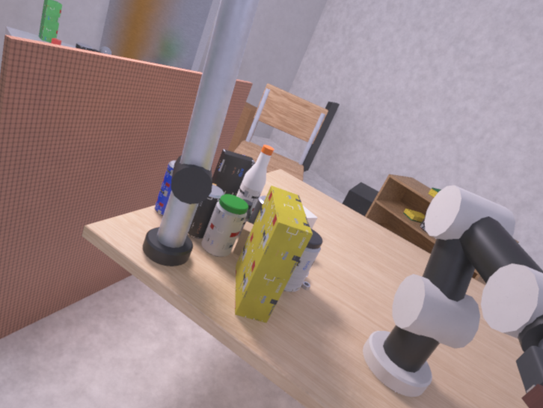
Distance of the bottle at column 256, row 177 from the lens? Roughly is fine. Around 39 in.
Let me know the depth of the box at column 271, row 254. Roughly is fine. Around 26 in.
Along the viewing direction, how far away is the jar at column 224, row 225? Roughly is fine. Around 32 in.
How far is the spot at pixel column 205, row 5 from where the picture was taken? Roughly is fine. Around 85 in.
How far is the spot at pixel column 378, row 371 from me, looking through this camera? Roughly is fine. Around 28 in.
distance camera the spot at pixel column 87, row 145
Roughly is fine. Around 41 in.
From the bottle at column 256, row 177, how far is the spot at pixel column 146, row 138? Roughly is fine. Around 19 in.
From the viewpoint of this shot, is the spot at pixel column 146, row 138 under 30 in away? Nope.
